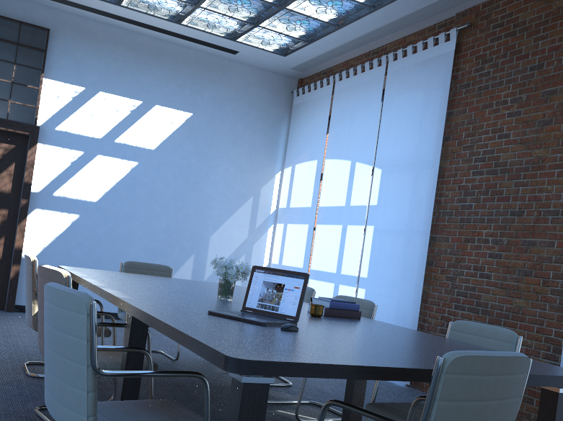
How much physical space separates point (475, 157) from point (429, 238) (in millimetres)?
978

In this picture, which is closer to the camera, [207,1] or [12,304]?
[207,1]

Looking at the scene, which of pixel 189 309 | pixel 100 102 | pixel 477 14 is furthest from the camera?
pixel 100 102

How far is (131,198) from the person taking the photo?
910 cm

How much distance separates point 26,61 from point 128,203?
86.6 inches

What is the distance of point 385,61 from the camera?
7.87 m

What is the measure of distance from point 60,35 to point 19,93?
97cm

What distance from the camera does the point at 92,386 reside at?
92.8 inches

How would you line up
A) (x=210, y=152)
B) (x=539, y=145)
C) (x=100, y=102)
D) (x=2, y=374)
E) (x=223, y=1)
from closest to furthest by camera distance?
1. (x=2, y=374)
2. (x=539, y=145)
3. (x=223, y=1)
4. (x=100, y=102)
5. (x=210, y=152)

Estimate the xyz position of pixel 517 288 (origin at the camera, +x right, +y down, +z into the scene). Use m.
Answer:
(2.06, 0.68, 5.47)

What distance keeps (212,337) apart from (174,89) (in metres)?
7.41

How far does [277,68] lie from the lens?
985 cm

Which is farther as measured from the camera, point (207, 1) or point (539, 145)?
point (207, 1)

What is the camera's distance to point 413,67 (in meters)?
7.32

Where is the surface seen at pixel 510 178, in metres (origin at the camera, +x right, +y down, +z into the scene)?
(2.09, -0.29, 5.77)

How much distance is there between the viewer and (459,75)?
263 inches

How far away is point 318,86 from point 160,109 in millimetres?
2288

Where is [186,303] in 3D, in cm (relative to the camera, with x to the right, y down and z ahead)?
(-56, 55, 379)

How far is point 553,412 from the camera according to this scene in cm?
276

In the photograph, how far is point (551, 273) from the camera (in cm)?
517

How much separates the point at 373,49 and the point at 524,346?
4559mm

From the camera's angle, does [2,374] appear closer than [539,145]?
Yes

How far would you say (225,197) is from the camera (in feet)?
31.8
